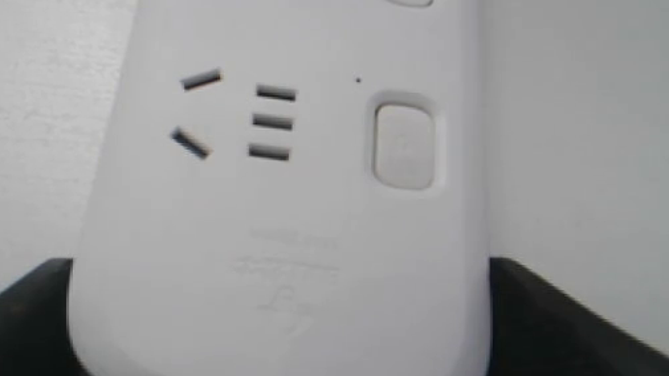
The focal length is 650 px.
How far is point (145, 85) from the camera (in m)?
0.117
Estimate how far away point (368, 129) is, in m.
0.118
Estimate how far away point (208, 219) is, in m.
0.107
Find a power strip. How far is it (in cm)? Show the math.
Position in the image: (278, 203)
Endpoints: (103, 152), (478, 152)
Size in pixels = 478 - 103 = 375 px
Physical size ≈ 6.8 cm
Distance = focal length × physical size / size in pixels = 650 × 6.8 / 375 = 11.8 cm
